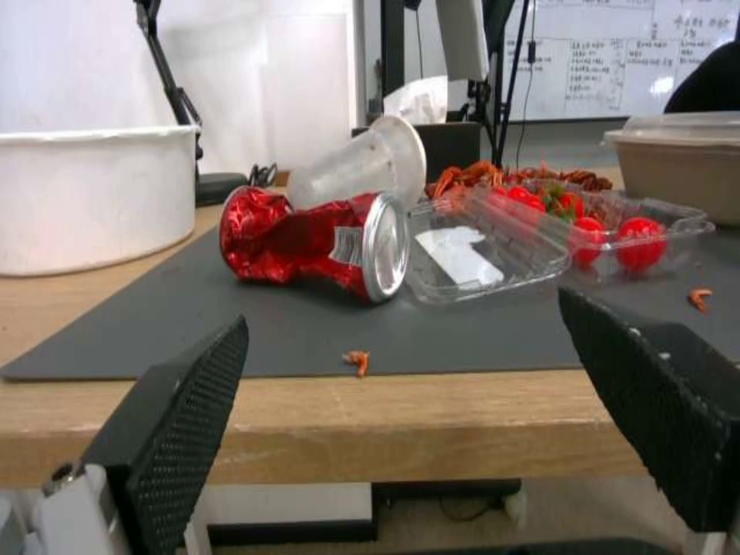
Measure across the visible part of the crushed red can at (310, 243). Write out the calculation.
Actual size ≈ 13.9 cm
Opposite edges: (220, 240), (408, 248)
Apparent size = √((408 − 220)² + (248 − 240)²) = 188 px
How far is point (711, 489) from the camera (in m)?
0.07
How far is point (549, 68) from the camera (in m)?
2.29
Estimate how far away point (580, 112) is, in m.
2.35
